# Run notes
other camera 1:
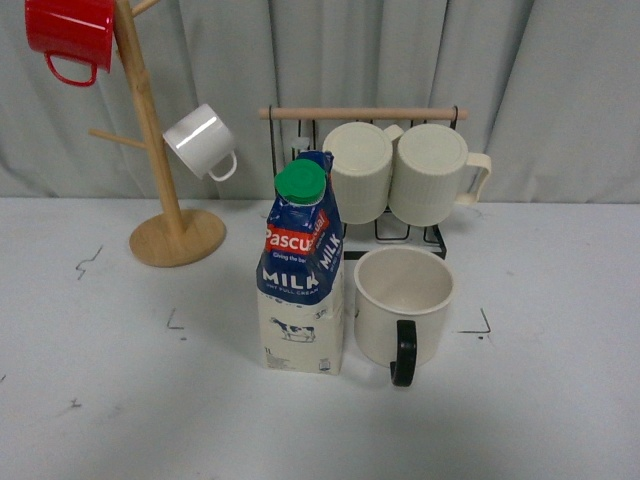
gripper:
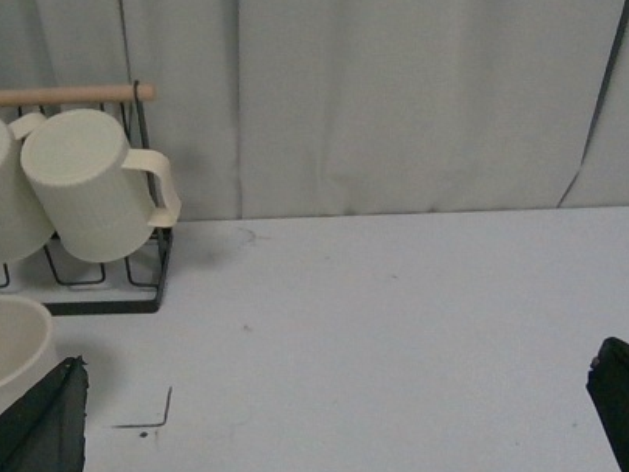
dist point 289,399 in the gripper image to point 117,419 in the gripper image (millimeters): 121
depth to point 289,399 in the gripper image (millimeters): 442
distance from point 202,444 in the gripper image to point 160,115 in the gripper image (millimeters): 301
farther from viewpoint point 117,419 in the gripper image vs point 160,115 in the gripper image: point 160,115 in the gripper image
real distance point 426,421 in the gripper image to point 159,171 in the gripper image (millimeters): 255
